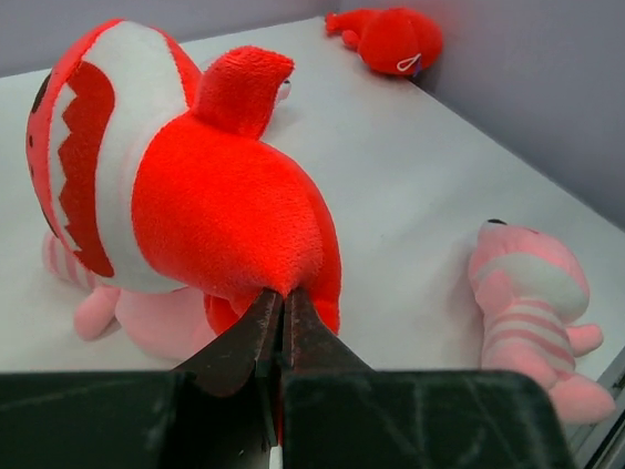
Which one's further back, the spot at (386,180) or the spot at (364,355)?
A: the spot at (386,180) B: the spot at (364,355)
A: the spot at (386,180)
Which object, the spot at (436,360) or the spot at (147,212), has more distance to the camera?
A: the spot at (147,212) B: the spot at (436,360)
B: the spot at (436,360)
How far into the scene is the spot at (265,334), counting from the camera?
A: 4.7cm B: 6.8cm C: 9.8cm
C: 9.8cm
Is the spot at (52,308) more distant from the camera than 60cm?
A: Yes B: No
B: No
Now find how far the spot at (364,355) is from the spot at (265,334).
A: 264.5cm B: 127.8cm C: 61.7cm D: 29.8cm
D: 29.8cm
is the spot at (111,134) further away than 39cm from cam
A: Yes B: No
B: No
